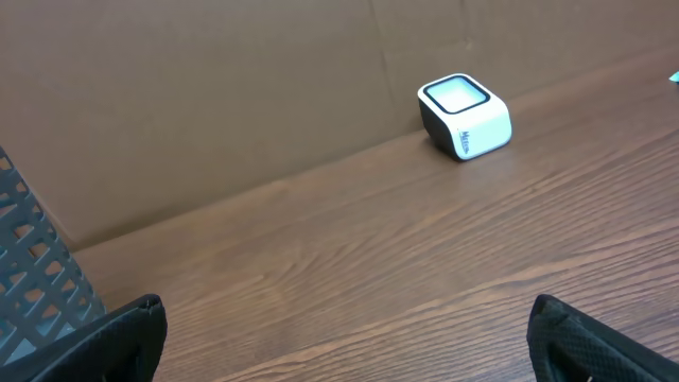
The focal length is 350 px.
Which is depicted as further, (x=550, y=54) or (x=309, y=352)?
(x=550, y=54)

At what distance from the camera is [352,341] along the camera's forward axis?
0.288 meters

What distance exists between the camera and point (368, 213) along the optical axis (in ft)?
1.464

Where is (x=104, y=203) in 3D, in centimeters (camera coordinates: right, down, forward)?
(-43.3, 2.0, 62.4)

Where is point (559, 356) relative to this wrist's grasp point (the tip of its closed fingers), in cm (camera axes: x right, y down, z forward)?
(4.8, 0.2, -2.1)

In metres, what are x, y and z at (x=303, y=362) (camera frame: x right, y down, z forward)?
(-0.031, 0.141, 0.284)

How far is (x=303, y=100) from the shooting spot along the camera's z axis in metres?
0.587

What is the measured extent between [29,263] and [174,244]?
26.0 centimetres

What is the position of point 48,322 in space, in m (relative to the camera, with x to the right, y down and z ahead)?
(-0.238, 0.105, 0.276)

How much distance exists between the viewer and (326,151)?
63.1 cm

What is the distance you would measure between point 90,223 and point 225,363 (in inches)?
19.71

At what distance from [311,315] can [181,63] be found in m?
0.444

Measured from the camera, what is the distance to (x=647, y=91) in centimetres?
49.7

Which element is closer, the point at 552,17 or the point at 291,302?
the point at 291,302

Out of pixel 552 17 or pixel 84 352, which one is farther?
pixel 552 17

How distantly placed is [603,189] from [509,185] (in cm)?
9.0

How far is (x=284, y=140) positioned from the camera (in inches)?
24.15

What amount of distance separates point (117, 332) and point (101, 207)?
2.231ft

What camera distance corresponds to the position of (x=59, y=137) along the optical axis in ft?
1.854

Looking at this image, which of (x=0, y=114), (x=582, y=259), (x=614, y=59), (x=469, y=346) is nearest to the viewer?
(x=469, y=346)

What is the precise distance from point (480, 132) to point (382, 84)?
0.650 ft

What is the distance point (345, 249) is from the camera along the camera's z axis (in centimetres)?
39.7

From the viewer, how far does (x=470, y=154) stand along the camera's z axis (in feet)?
1.577

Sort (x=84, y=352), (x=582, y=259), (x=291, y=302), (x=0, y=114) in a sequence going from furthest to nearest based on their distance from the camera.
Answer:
1. (x=0, y=114)
2. (x=291, y=302)
3. (x=582, y=259)
4. (x=84, y=352)

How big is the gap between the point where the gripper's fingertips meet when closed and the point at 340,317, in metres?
0.233

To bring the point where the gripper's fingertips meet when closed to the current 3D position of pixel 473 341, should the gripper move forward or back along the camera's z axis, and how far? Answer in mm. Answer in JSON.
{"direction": "forward", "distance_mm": 160}

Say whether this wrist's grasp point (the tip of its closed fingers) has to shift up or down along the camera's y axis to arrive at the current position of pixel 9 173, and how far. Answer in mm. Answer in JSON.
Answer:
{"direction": "up", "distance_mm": 49}
